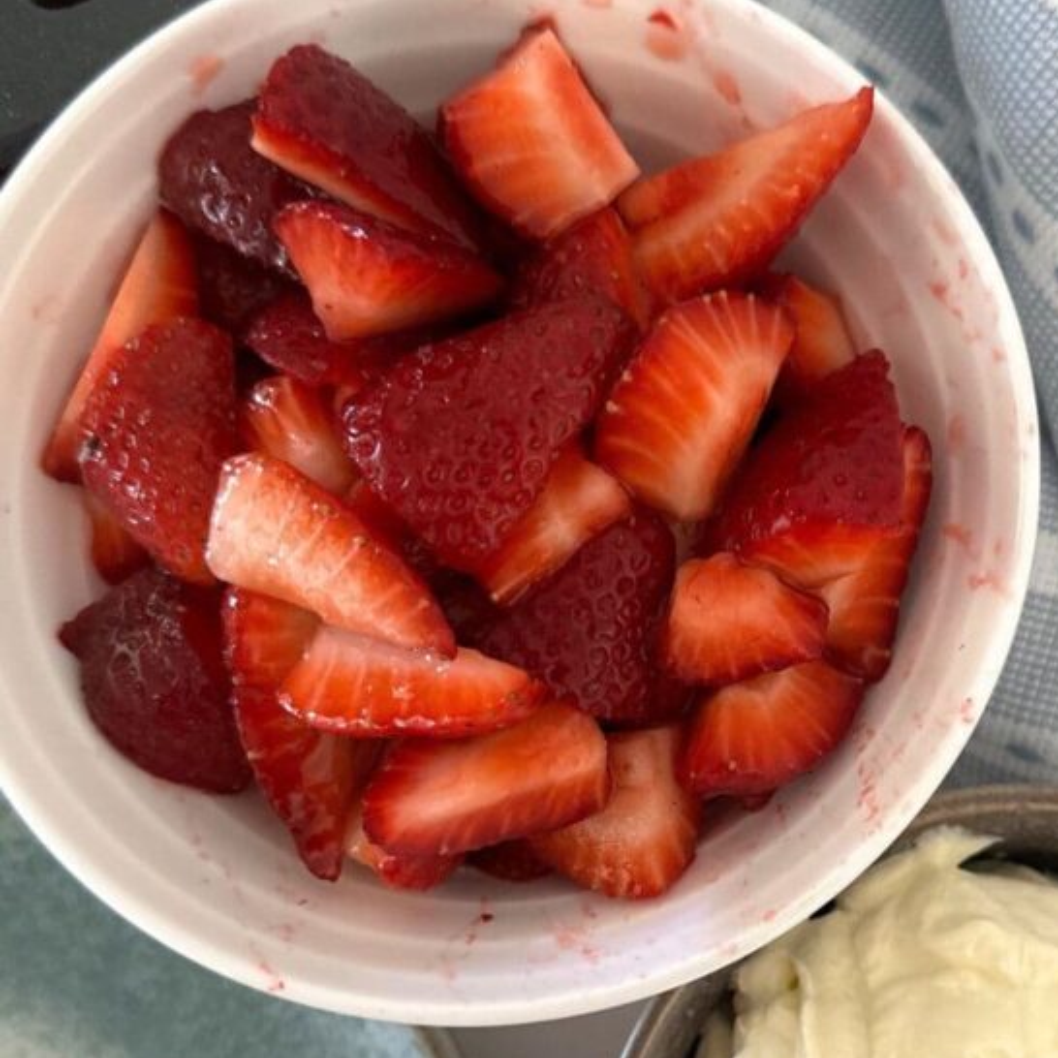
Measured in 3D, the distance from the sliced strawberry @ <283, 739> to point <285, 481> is 0.032 m.
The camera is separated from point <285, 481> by 0.321 m.
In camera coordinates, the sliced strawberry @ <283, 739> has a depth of 0.334 m.
